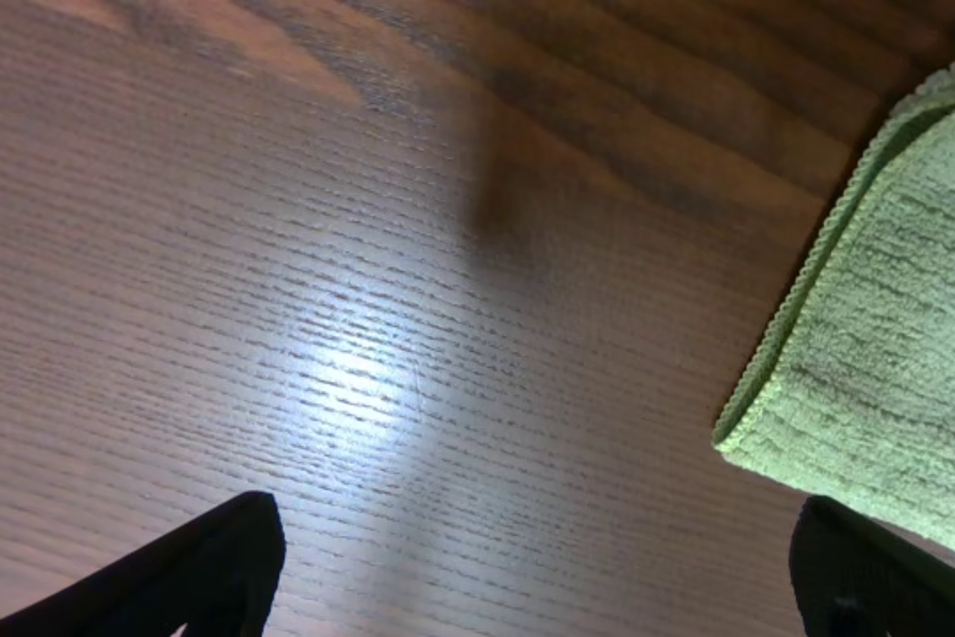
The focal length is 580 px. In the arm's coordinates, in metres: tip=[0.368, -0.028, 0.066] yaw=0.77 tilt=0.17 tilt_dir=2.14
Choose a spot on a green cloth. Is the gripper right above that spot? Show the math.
Green cloth: pixel (909, 407)
Going straight down, the gripper lands at: (519, 358)
Error right in the image ≈ 0.110 m
Error up in the image ≈ -0.010 m
Image right, in the arm's axes = (cos(yaw), sin(yaw)) = (cos(0.77), sin(0.77)) = (0.718, 0.696)
Image up, in the arm's axes = (-sin(yaw), cos(yaw)) = (-0.696, 0.718)
Move = error right × image right + error up × image up = 0.110 × (0.718, 0.696) + (-0.010) × (-0.696, 0.718) = (0.086, 0.069) m
New position = tip + move = (0.368, -0.028) + (0.086, 0.069) = (0.454, 0.041) m
Length of the move = √(0.086² + 0.069²) = 0.110 m
Lined up (within 0.02 m)? 0.110 ≥ 0.02, so no
